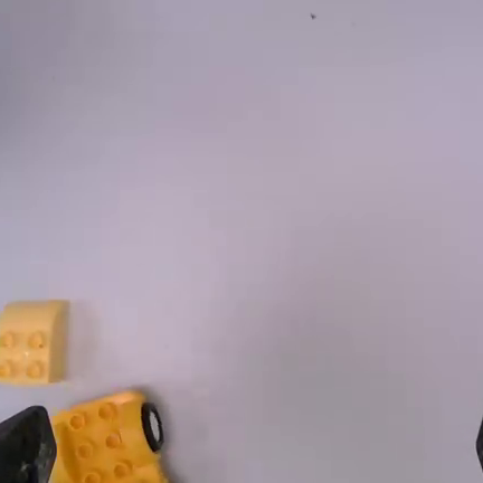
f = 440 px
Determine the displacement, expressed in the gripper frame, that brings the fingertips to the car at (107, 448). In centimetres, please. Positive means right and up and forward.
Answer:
[-8.6, -11.9, 10.0]
